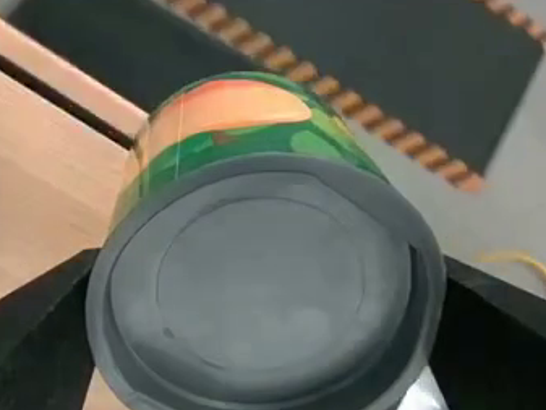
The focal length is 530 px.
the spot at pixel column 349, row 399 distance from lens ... 106 millimetres.
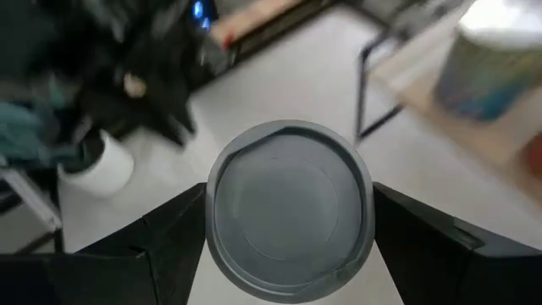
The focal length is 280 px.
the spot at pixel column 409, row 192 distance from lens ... 385 millimetres.
